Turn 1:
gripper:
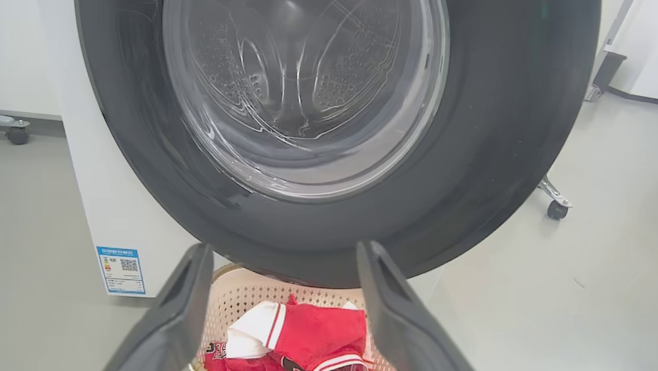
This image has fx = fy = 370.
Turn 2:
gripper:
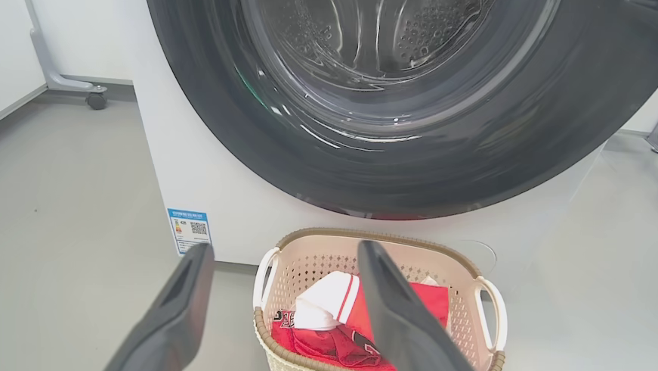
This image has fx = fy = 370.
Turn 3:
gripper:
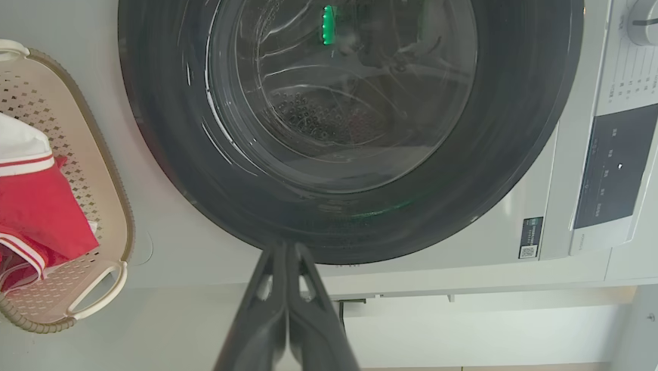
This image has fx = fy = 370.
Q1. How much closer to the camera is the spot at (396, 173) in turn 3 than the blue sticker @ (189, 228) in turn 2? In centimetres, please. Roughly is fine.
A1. 11 centimeters

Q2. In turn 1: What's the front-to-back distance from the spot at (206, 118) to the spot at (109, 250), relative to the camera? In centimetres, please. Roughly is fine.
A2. About 7 centimeters

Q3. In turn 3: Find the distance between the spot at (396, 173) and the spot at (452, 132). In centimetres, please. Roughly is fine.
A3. About 8 centimeters

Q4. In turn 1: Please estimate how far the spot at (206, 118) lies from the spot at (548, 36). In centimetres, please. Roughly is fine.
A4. About 37 centimeters

